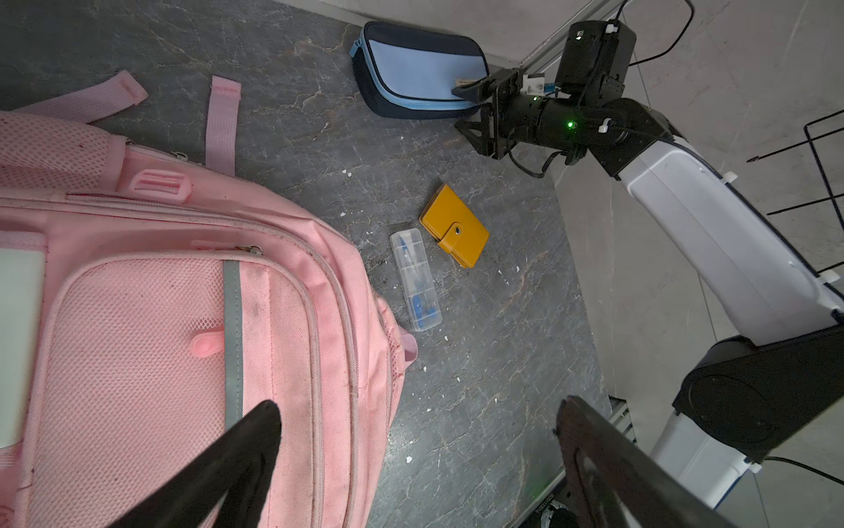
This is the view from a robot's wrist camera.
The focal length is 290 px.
1. How far does the TCP still need to travel forward to reach the level of the blue pencil case @ (409,63) in m? Digits only.
0.421
2. What is the remaining forward travel for the fingers to reach the yellow snap wallet @ (446,218) in m? Digits only.
0.348
3. The blue pencil case @ (409,63) right of the gripper? Answer yes or no.
no
4. Could you tell me how far to the left or right the yellow snap wallet @ (446,218) is from the fingers in m?
0.043 to the right
